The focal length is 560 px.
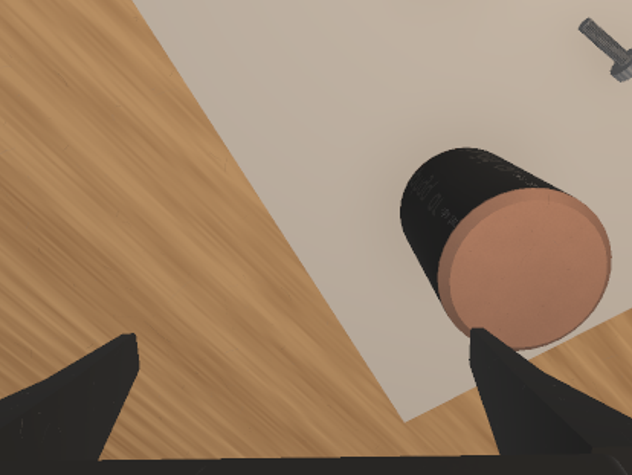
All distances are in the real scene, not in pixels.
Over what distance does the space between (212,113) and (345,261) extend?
118 mm

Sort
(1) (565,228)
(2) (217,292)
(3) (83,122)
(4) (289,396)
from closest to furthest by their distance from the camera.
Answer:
(1) (565,228) → (3) (83,122) → (2) (217,292) → (4) (289,396)

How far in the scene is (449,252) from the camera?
0.751 feet

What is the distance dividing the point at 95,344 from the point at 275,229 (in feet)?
0.46

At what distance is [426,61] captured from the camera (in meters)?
0.31

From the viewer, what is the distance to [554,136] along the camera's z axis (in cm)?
32.2

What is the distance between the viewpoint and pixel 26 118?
31.7 cm

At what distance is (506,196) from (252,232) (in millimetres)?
165

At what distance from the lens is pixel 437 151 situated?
0.32 m

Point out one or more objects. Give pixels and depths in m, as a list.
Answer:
- bolt (615,51): 0.296 m
- can (504,248): 0.226 m

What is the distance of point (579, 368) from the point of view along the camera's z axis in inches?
14.74

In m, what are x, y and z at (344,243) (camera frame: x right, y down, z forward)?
(0.017, 0.004, 0.341)

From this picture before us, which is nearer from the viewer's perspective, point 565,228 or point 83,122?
point 565,228

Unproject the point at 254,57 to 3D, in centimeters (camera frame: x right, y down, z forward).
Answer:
(-3.4, -9.9, 30.6)

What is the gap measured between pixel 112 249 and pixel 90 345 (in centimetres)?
6.9

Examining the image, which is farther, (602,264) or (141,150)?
(141,150)

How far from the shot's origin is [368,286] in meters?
0.35

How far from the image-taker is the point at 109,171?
1.075ft
